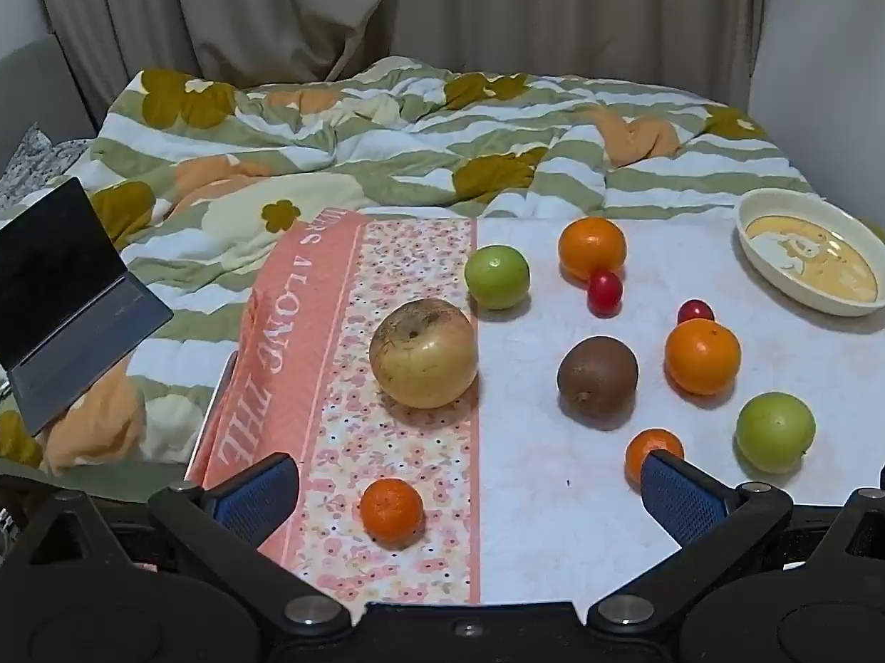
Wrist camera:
Which way, left or right, would the yellow apple at (424, 353) travel in the picture if someone kicked it straight away from the kiwi at (596, 379)?
left
Suppose the kiwi at (596, 379) and the open laptop at (57, 296) were aligned directly in front of the lens, one behind the other. Which would be hidden, the kiwi at (596, 379) or the open laptop at (57, 296)?
the open laptop
With x increasing rightward in the image, would sorting the list [the open laptop at (57, 296), the yellow apple at (424, 353)] by descending x leave it unchanged?
no
Suppose the robot wants the kiwi at (596, 379) dead centre in its view. Should it rotate the camera left or right?
right
A helper must lay a rope straight from the camera to one object. Which requires the longest rope, the yellow apple at (424, 353) or the open laptop at (57, 296)?
the open laptop
